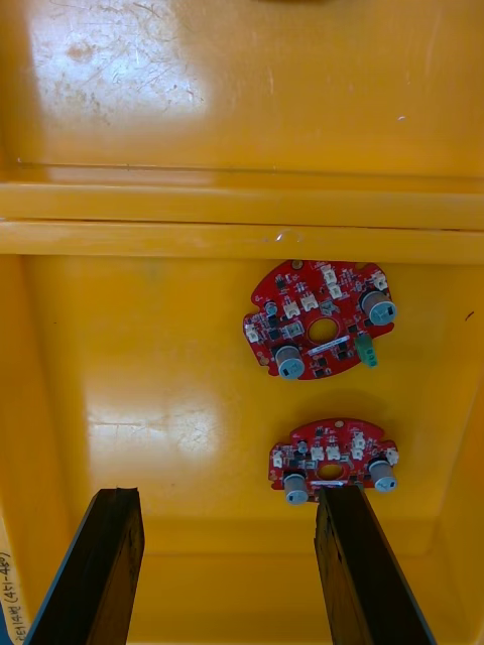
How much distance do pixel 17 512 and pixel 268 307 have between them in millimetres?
202

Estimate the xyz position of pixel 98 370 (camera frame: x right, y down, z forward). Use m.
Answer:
(-0.091, 0.039, 0.268)

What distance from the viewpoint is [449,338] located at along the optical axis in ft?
0.855

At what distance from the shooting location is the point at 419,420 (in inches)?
11.19

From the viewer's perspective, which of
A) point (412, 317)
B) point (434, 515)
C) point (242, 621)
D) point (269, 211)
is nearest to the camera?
point (269, 211)

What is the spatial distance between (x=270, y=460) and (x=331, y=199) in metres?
0.196

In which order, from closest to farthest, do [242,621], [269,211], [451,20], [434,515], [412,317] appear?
[269,211], [451,20], [412,317], [242,621], [434,515]

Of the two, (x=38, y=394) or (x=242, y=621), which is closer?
(x=38, y=394)

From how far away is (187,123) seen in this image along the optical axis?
21.4 centimetres

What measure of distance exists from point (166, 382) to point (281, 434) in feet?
0.301

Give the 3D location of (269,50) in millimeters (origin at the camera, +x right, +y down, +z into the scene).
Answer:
(19, -135, 202)

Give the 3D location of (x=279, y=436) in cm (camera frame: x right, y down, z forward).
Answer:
(3.4, 9.0, 28.8)

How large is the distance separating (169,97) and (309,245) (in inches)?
4.50

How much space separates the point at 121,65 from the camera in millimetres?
204

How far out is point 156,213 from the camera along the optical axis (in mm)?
168

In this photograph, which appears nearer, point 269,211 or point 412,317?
point 269,211

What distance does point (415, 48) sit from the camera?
0.661ft

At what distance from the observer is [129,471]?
0.299 meters

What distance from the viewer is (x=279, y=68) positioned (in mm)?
204

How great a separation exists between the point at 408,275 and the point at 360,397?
91 mm

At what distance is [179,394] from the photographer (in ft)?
0.901

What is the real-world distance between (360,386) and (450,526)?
0.147 meters

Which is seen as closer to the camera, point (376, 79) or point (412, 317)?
point (376, 79)
